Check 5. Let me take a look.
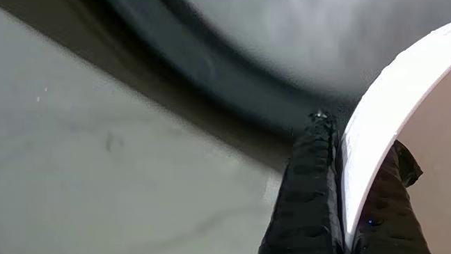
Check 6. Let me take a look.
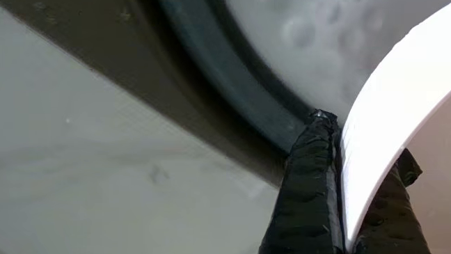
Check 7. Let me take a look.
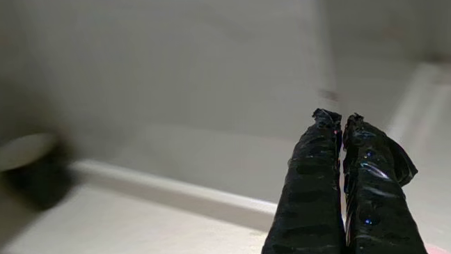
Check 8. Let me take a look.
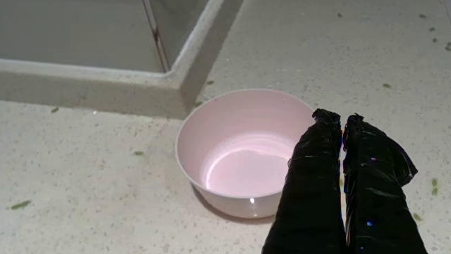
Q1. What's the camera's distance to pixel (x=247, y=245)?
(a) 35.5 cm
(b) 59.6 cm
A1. a

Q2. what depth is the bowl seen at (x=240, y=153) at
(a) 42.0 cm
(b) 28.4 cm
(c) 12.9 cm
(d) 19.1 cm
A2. a

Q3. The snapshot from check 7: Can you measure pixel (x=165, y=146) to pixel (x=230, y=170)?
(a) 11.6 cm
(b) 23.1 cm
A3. a

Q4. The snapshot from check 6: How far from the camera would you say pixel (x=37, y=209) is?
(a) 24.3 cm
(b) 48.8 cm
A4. b

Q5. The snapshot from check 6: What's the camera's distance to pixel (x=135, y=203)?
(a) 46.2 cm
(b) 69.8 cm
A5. a

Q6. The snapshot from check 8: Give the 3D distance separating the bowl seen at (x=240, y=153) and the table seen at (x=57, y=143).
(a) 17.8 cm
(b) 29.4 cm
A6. a

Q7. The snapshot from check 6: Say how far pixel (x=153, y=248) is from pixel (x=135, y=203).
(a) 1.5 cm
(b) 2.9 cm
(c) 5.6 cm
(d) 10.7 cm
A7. c

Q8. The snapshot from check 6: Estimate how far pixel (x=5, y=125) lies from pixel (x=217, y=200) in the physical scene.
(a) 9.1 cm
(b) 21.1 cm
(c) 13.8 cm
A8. b

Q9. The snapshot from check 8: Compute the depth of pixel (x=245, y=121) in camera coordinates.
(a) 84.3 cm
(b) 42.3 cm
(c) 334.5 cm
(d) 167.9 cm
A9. b

